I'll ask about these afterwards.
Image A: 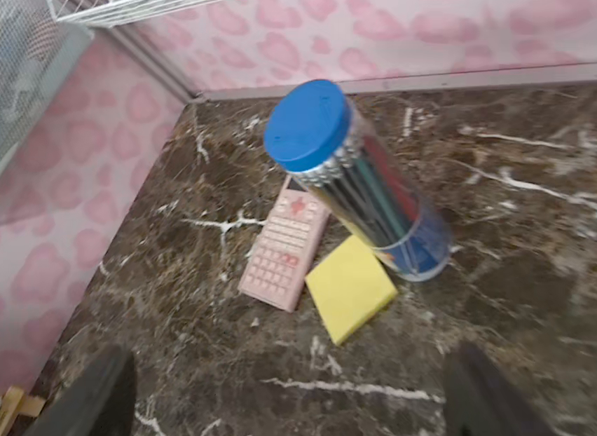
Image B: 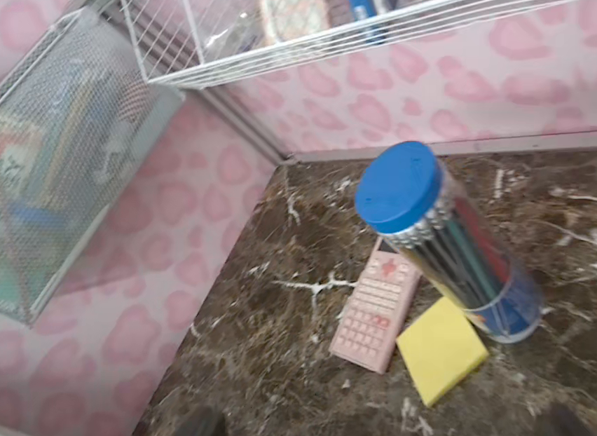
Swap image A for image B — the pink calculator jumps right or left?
Right.
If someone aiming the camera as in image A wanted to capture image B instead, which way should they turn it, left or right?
Left.
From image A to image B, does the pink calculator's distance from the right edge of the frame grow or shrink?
Shrink.
